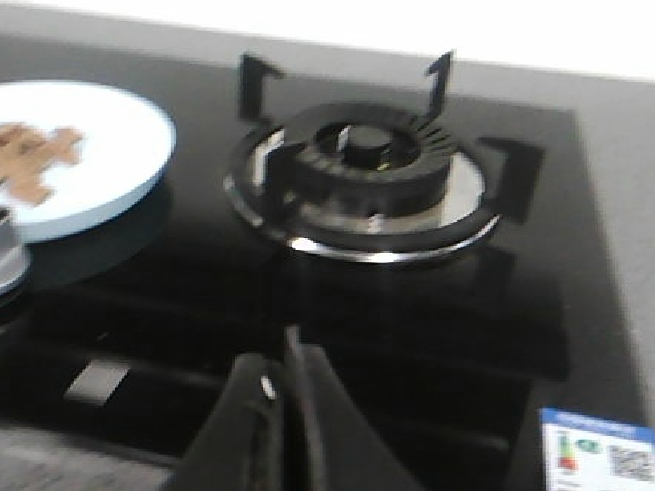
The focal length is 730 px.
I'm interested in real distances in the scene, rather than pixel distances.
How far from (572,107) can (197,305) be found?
1.322 feet

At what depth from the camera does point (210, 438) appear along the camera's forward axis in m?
0.085

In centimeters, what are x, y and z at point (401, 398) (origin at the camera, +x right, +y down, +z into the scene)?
(3.2, 6.7, 33.2)

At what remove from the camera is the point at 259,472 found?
79mm

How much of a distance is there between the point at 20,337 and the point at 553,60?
0.553 meters

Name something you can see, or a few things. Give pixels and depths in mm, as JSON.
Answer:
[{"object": "sticker", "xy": [608, 478], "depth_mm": 308}]

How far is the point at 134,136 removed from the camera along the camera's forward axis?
0.490m

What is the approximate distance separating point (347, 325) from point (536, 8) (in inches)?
17.29

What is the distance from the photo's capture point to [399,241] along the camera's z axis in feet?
1.350

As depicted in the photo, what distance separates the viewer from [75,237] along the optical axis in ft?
1.340

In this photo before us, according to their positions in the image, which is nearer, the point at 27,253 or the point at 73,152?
the point at 27,253

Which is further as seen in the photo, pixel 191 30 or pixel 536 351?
pixel 191 30

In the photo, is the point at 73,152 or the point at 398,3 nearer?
the point at 73,152

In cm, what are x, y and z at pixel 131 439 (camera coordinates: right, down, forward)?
(-8.0, 7.9, 30.0)

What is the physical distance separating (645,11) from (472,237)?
36.4 centimetres

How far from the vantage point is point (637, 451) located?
32.0 cm

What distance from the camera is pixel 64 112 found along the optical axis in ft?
1.678

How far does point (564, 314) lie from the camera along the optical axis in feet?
1.291
